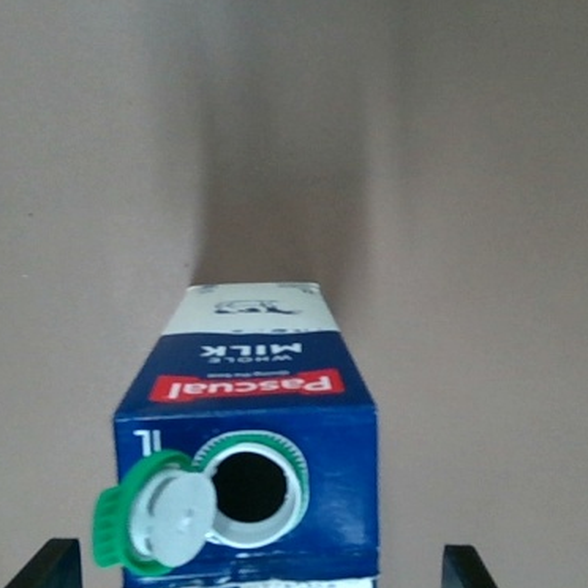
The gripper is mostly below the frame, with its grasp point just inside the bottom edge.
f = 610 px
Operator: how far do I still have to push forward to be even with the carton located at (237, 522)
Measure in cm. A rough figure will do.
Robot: 1 centimetre or so.
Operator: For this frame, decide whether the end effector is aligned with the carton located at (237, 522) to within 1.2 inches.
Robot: yes
